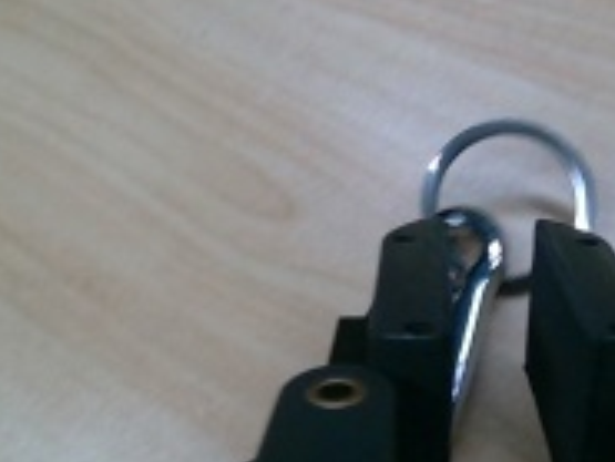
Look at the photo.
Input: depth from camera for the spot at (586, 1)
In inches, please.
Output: 5.8
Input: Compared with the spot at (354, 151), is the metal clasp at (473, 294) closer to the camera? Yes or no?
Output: yes
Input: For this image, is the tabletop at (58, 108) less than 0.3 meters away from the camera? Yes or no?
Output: yes
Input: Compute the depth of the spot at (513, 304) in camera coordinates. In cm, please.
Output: 10.6
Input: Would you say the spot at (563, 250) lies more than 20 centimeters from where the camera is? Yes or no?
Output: no
